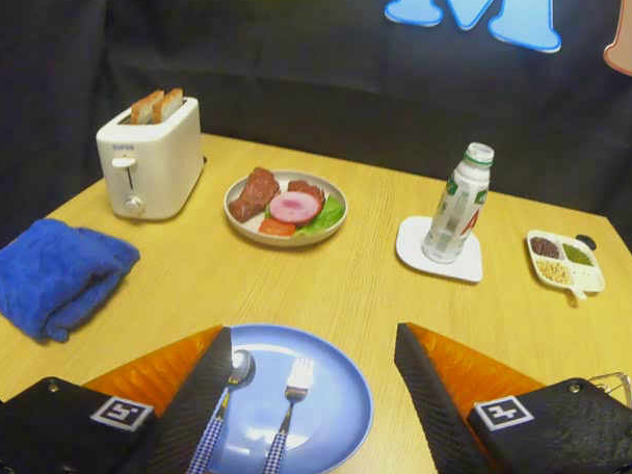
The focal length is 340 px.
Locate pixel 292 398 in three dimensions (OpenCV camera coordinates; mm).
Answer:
(-23, 184, 301)

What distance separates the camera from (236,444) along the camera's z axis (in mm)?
250

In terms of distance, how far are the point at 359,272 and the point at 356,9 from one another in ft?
1.861

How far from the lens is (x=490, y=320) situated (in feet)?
1.319

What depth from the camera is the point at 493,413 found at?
0.222 feet

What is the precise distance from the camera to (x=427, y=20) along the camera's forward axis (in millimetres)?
494

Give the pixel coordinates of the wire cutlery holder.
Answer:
[616, 384]

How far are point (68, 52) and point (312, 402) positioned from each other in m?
1.092

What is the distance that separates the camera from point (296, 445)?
25.7cm

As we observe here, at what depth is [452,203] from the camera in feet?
1.435

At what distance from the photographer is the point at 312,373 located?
1.070 ft

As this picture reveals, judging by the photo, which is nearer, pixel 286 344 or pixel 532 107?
pixel 286 344

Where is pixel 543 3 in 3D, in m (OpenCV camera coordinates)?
(0.432, -0.481, 0.376)

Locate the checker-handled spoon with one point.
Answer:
(221, 413)

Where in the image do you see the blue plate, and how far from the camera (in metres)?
(334, 407), 0.294 metres

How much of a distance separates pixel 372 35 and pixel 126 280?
65.9cm

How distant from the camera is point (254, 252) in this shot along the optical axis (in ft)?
1.649

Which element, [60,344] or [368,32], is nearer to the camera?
[60,344]

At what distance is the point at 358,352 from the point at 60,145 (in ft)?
3.355
